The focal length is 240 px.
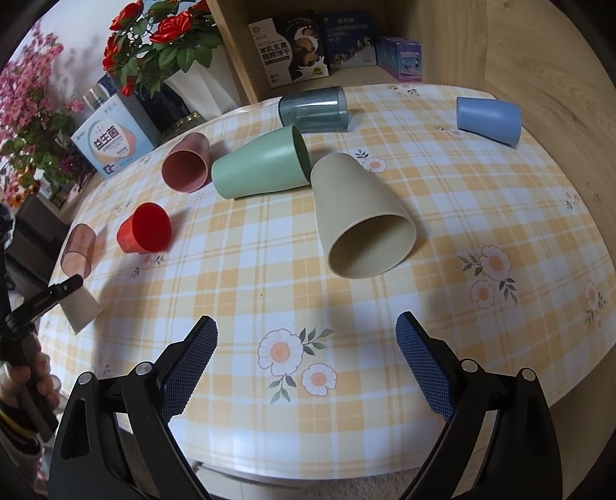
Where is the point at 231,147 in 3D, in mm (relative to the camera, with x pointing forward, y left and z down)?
(366, 124, -186)

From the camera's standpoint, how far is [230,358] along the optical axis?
0.188 m

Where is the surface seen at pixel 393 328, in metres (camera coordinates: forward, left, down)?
(0.171, -0.070, 0.057)

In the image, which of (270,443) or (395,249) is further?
(395,249)

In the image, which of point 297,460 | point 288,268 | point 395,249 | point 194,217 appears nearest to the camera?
point 297,460

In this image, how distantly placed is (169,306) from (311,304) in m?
0.157

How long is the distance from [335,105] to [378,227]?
196mm

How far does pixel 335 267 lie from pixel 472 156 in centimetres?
25.7

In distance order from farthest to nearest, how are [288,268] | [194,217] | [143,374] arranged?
[194,217], [288,268], [143,374]

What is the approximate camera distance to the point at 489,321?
0.150 metres

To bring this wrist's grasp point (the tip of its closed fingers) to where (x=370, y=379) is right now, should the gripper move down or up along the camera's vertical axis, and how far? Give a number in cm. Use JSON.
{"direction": "down", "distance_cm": 5.5}

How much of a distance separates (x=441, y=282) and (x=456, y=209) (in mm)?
89

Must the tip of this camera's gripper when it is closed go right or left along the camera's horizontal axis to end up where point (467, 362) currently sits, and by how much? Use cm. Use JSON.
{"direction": "right", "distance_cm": 5.8}

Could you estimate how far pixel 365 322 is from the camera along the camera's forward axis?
179 millimetres

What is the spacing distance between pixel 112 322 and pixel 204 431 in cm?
20.3

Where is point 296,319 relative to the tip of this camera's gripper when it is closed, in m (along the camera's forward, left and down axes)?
(0.065, 0.007, 0.016)

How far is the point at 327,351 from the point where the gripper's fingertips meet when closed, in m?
0.062

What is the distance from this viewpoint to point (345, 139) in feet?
1.004

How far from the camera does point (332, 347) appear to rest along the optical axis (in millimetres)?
175

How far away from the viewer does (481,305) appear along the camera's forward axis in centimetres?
15.9

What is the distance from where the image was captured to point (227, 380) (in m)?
0.177

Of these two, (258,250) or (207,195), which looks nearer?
(258,250)

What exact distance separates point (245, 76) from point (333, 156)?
0.332 meters

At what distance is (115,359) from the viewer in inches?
8.22

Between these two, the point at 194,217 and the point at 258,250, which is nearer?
the point at 258,250

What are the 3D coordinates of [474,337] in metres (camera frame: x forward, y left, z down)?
(0.148, -0.138, 0.066)

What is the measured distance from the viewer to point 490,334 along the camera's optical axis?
144mm
